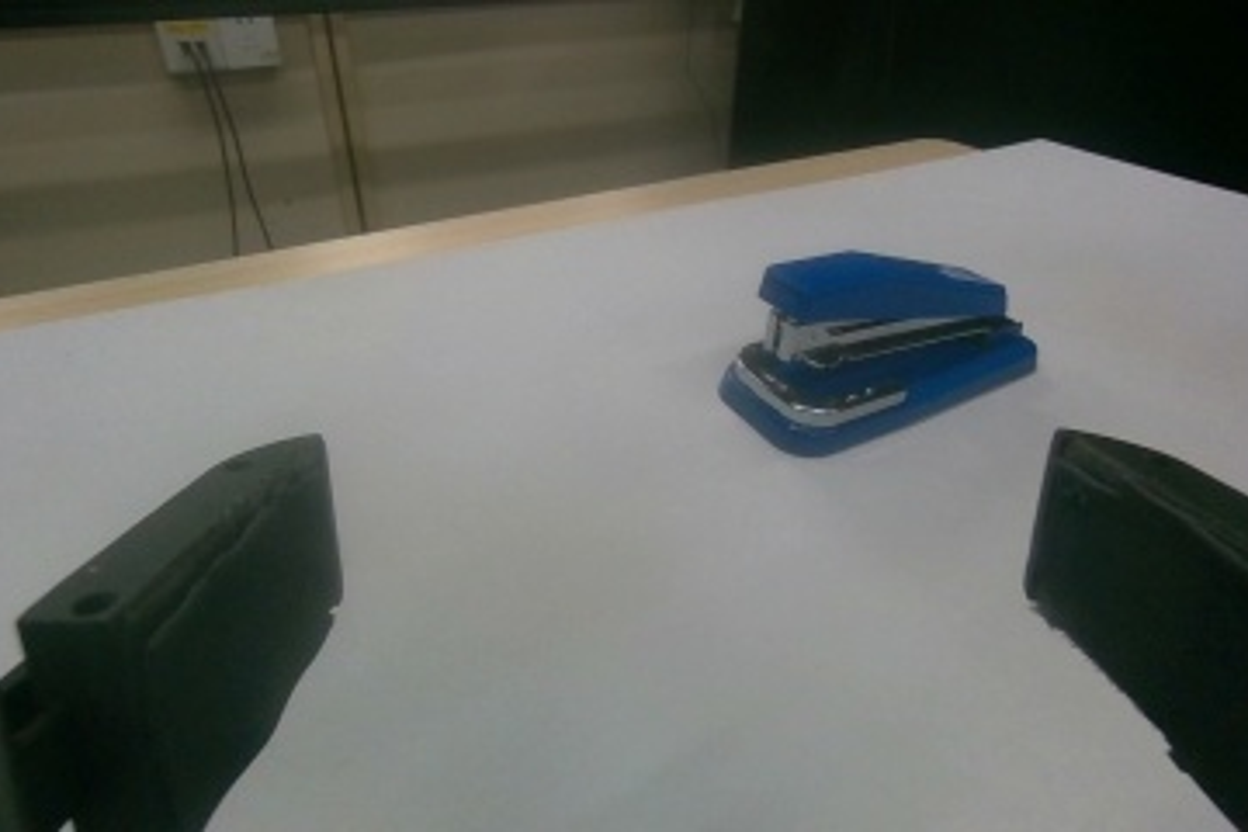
**Question:** Please tell me how long the blue stapler is. I need it in inches.
**Answer:** 4.6

**Question:** How wide should I open the fingers to get around the blue stapler? I need it in inches.
**Answer:** 2.7

**Question:** So how far away from us is the blue stapler in this picture? I need it in inches.
**Answer:** 11.3

